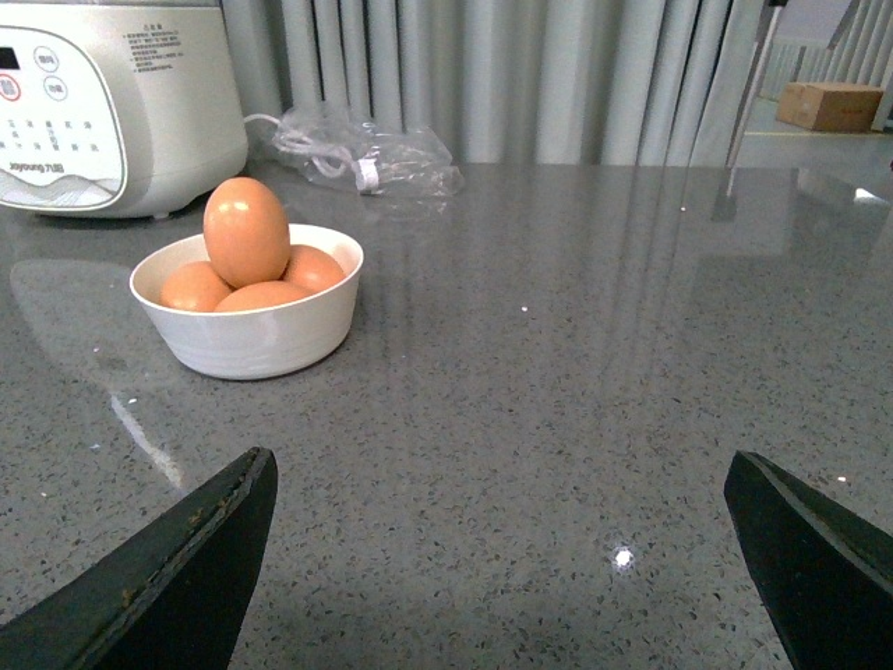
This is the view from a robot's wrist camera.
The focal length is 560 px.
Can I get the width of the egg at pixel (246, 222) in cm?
The estimated width of the egg at pixel (246, 222) is 4.2 cm.

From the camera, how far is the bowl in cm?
The estimated depth of the bowl from the camera is 26.3 cm.

